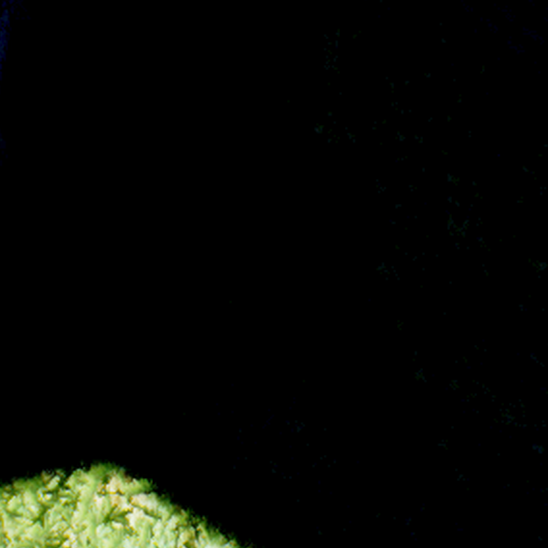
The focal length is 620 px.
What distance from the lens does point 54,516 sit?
99.4 inches

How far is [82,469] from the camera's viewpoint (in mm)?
2640

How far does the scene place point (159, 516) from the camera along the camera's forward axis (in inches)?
93.7

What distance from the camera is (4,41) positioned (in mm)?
5104

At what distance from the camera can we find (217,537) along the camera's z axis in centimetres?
252

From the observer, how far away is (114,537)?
2.34 meters
